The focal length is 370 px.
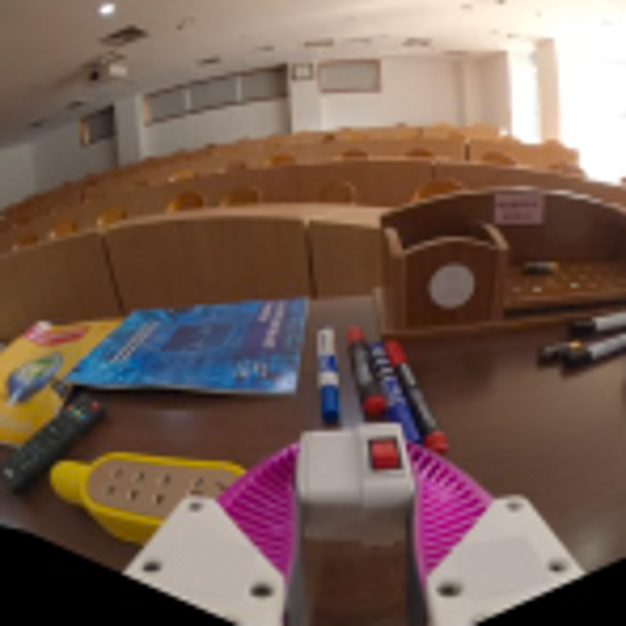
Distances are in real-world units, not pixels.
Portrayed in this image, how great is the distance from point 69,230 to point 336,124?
16.641 ft

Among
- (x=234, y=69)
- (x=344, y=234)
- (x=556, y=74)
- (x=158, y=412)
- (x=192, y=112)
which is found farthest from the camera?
(x=192, y=112)

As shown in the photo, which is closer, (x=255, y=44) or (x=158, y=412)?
(x=158, y=412)

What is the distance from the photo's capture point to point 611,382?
268 mm

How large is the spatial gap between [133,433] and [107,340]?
0.655 ft

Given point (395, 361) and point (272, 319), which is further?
point (272, 319)

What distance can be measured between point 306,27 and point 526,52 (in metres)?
3.981

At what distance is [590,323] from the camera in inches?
13.32

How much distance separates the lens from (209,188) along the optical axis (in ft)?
10.664

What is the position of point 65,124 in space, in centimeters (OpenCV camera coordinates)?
(-565.1, -401.3, 588.4)

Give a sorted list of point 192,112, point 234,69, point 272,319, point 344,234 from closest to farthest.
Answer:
point 272,319 → point 344,234 → point 234,69 → point 192,112

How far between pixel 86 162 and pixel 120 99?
1627mm

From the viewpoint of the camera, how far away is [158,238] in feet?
7.250

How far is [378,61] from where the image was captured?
568.3 cm

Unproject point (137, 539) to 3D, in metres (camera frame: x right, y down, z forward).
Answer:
(-0.125, 0.153, 0.194)

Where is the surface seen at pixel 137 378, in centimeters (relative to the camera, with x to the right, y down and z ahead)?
(-19.1, 7.1, 36.4)

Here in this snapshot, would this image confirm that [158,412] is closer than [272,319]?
Yes

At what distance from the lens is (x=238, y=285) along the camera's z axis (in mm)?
2095

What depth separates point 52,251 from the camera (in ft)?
7.793

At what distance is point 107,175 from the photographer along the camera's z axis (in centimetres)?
501.4

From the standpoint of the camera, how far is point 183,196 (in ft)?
9.943

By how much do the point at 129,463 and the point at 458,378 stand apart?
292 millimetres

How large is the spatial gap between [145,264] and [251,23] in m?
2.871
